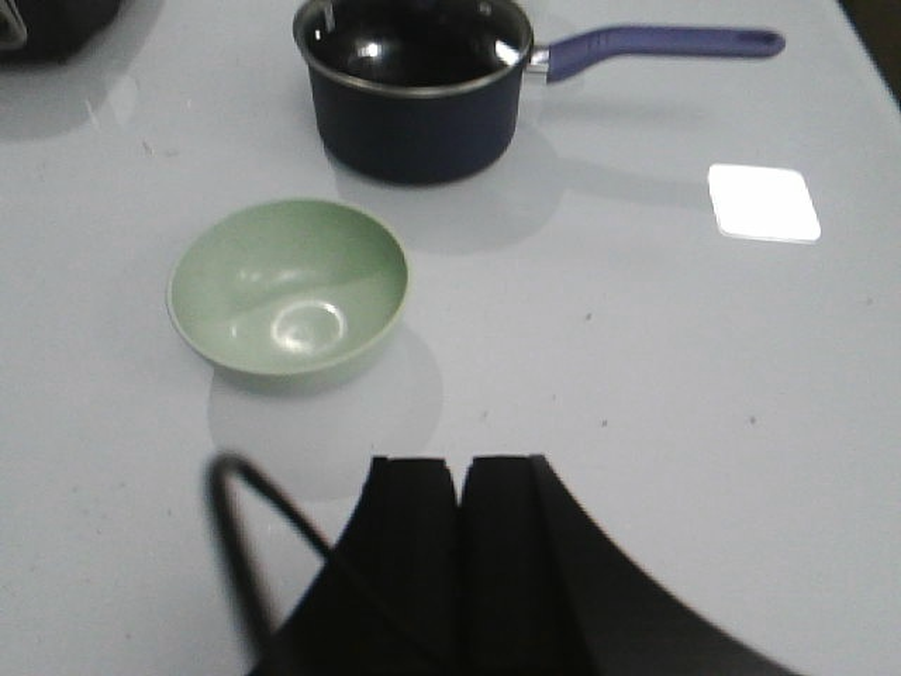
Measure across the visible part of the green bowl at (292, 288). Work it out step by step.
Actual size: about 13.4 cm
Edges: (169, 288), (406, 288)
Apparent size = 406 - 169 = 237 px
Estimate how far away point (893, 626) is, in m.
0.34
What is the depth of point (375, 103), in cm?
46.7
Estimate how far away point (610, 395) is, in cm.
42.0
